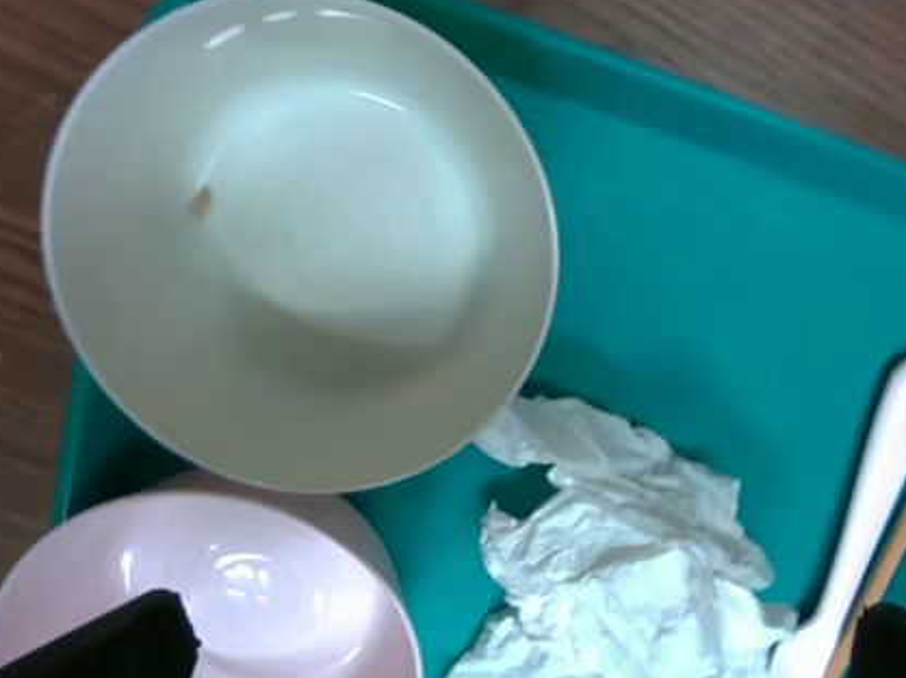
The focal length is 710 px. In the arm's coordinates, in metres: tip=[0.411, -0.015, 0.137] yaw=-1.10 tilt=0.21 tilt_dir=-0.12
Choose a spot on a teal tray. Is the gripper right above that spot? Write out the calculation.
Teal tray: at (779, 261)
Spot straight below the gripper: (478, 410)
Error right in the image ≈ 0.100 m
Error up in the image ≈ 0.033 m
Image right, in the arm's axes = (cos(yaw), sin(yaw)) = (cos(-1.10), sin(-1.10)) = (0.454, -0.891)
Image up, in the arm's axes = (-sin(yaw), cos(yaw)) = (0.891, 0.454)
Move = error right · image right + error up · image up = 0.100 · (0.454, -0.891) + 0.033 · (0.891, 0.454) = (0.075, -0.074) m
New position = tip + move = (0.411, -0.015) + (0.075, -0.074) = (0.486, -0.089) m
Distance to move = √(0.075² + (-0.074)²) = 0.105 m
Lined up (within 0.02 m)? 0.105 ≥ 0.02, so no
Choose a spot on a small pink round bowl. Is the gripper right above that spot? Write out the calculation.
Small pink round bowl: at (269, 559)
Spot straight below the gripper: (478, 410)
Error right in the image ≈ -0.068 m
Error up in the image ≈ -0.065 m
Image right, in the arm's axes = (cos(yaw), sin(yaw)) = (cos(-1.10), sin(-1.10)) = (0.454, -0.891)
Image up, in the arm's axes = (-sin(yaw), cos(yaw)) = (0.891, 0.454)
Move = error right · image right + error up · image up = -0.068 · (0.454, -0.891) + (-0.065) · (0.891, 0.454) = (-0.089, 0.031) m
New position = tip + move = (0.411, -0.015) + (-0.089, 0.031) = (0.322, 0.016) m
Distance to move = √((-0.089)² + 0.031²) = 0.094 m
Lined up (within 0.02 m)? 0.094 ≥ 0.02, so no
